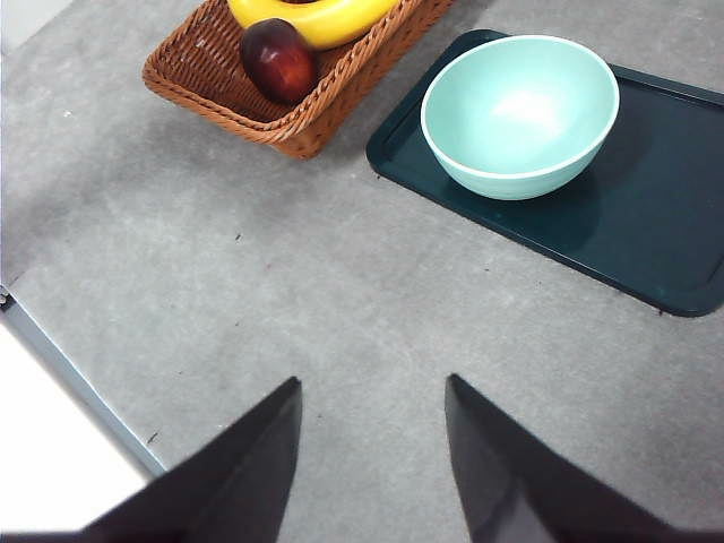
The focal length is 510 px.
Looking at the teal bowl, how wide is it in inches? Answer in a sentence.
In reality, the teal bowl is 4.7in wide.
Tell me which of the wicker basket and the teal bowl sits nearer to the lens. Answer in a sentence.
Weighing the wicker basket against the teal bowl for camera distance, the nearer is the teal bowl.
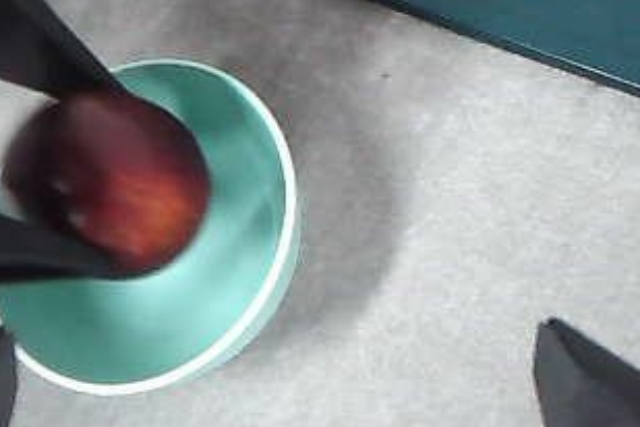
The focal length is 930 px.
Looking at the plum, how wide is it in inches? Answer in a sentence.
In reality, the plum is 2.4in wide.
Tell me which of the plum and the bowl sits nearer to the lens. Answer in a sentence.
Weighing the plum against the bowl for camera distance, the nearer is the plum.
